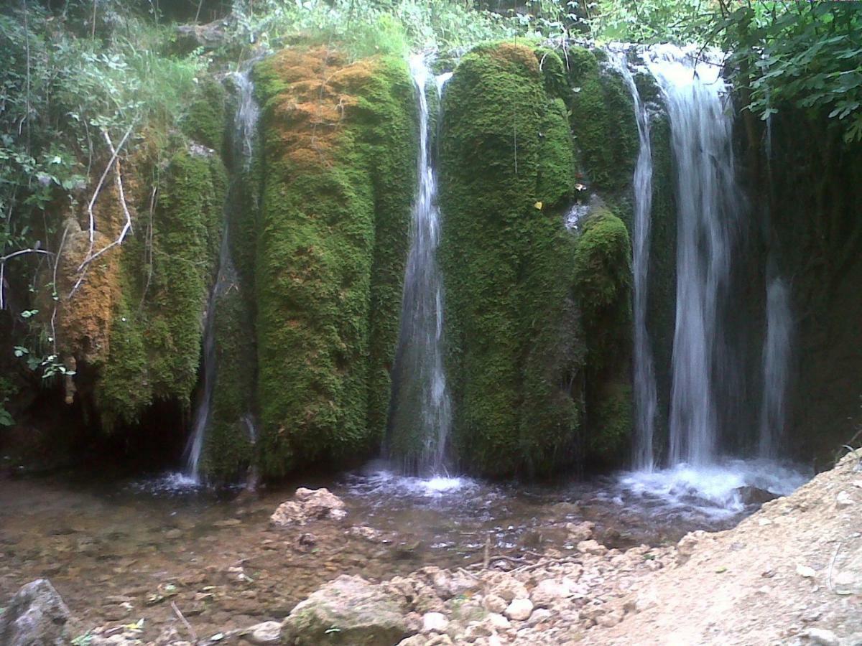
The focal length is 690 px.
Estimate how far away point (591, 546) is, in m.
4.211
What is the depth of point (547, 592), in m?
3.436
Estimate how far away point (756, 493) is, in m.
5.254
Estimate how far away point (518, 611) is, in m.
3.262
